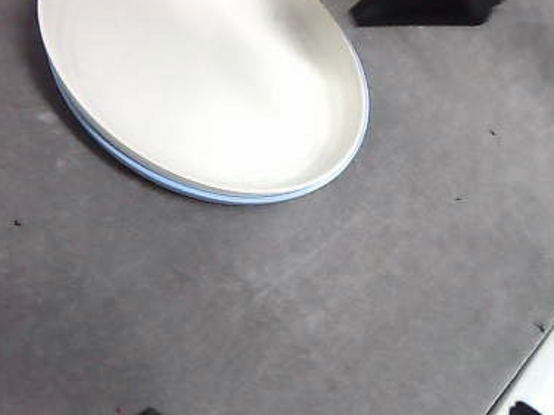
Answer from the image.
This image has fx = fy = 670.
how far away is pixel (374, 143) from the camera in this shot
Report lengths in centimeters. approximately 47.7 cm
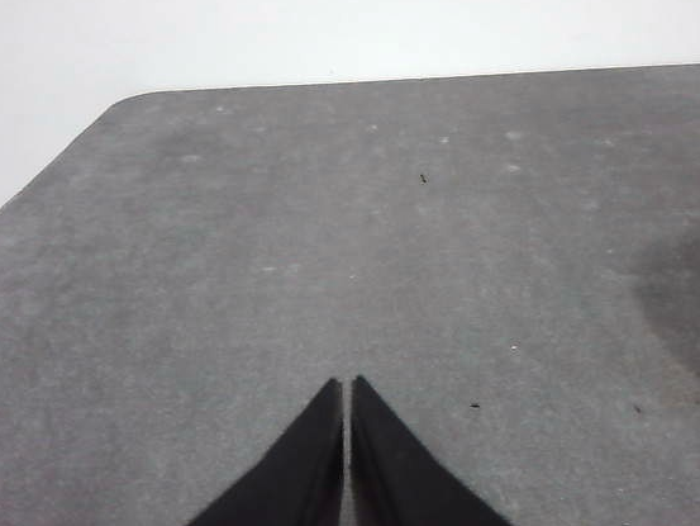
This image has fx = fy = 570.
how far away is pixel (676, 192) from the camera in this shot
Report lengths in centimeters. approximately 42.8 cm
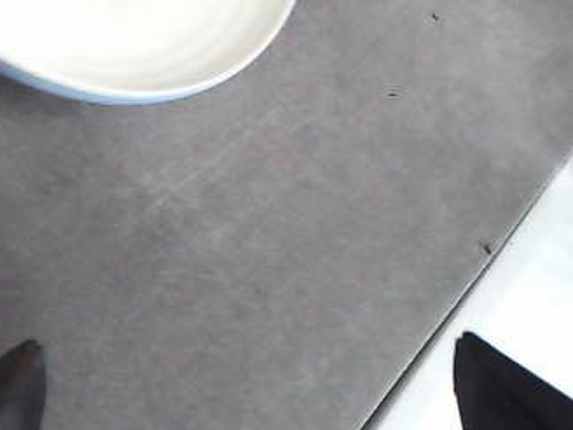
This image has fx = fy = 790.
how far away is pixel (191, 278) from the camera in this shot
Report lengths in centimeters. approximately 37.7 cm
